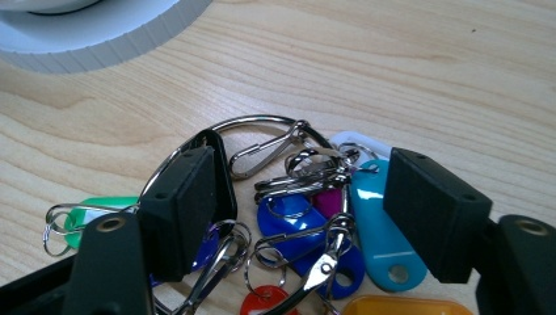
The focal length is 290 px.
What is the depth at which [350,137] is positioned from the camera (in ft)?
0.422

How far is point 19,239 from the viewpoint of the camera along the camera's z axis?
0.123 meters

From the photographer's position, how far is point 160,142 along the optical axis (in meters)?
0.136

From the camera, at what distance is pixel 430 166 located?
0.258 feet

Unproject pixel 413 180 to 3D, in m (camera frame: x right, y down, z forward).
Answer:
(0.038, 0.006, 0.078)

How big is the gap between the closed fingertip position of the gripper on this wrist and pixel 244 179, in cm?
2.7

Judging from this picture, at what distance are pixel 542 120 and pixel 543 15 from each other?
66 mm

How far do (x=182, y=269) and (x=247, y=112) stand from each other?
0.089 metres

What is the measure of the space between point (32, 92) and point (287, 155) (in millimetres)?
145

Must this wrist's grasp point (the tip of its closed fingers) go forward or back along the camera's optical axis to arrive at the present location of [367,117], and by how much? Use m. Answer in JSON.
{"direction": "forward", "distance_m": 0.021}

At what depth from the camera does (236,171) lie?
0.420 feet

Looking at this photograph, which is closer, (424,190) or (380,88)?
(424,190)

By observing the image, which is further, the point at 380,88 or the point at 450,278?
the point at 380,88

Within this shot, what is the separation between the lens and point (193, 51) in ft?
0.515

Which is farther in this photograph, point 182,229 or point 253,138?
point 253,138

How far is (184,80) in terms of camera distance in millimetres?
150

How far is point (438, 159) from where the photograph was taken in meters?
0.123

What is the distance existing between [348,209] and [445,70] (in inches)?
3.60

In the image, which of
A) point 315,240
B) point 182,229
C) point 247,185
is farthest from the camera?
point 247,185

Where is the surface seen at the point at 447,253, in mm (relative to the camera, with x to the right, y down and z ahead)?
(40, 23, 66)

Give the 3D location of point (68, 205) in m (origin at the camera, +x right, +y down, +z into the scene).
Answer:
(-0.091, 0.021, 0.124)

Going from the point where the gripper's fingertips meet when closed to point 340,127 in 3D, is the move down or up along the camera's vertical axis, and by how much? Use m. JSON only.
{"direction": "up", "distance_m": 0.020}

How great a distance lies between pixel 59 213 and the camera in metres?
0.126

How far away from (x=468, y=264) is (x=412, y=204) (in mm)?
19

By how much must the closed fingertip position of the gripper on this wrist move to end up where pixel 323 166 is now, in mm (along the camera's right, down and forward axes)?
(9, -3, -2)

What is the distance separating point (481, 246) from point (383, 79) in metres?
0.098

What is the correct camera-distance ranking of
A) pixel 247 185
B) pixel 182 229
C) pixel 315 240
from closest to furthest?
pixel 182 229, pixel 315 240, pixel 247 185
